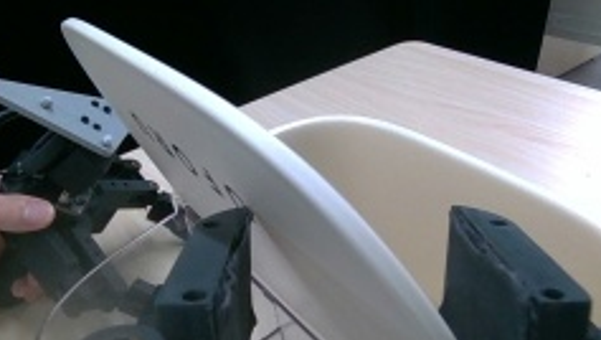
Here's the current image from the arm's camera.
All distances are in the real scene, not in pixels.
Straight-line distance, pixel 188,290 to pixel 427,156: 6.0 in.
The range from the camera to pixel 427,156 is 8.3 in.
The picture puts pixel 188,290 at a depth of 2.9 in.
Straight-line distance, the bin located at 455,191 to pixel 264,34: 33.8 in.
